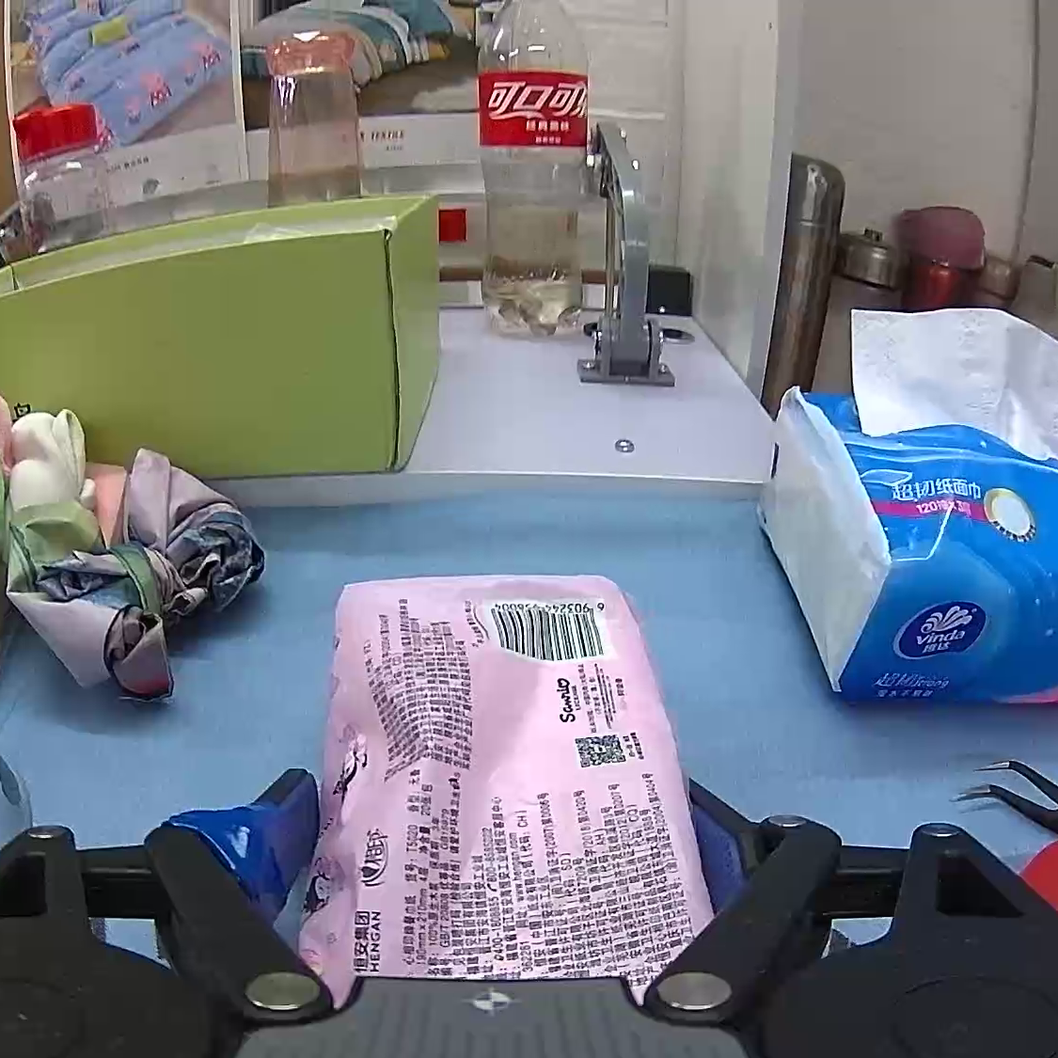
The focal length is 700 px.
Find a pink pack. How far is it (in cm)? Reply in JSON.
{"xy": [507, 825], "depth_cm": 10.9}
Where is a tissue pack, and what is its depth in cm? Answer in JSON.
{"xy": [951, 566], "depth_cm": 14.5}
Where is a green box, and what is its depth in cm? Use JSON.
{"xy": [272, 341], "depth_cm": 21.4}
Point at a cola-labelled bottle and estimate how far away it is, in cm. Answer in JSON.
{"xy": [533, 61], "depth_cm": 27.9}
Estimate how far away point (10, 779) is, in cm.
14.9
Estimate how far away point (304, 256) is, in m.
0.196
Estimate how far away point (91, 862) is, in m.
0.078
